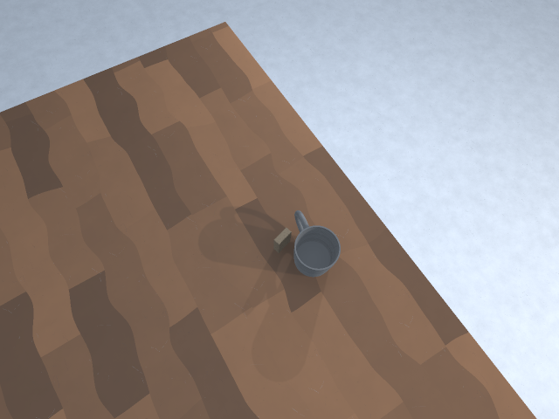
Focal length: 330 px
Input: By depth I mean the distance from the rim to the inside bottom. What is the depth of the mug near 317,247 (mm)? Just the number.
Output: 65
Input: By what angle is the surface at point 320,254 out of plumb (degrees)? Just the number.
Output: 90
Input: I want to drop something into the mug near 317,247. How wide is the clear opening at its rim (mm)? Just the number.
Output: 66
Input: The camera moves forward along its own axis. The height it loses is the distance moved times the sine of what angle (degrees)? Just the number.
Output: 67
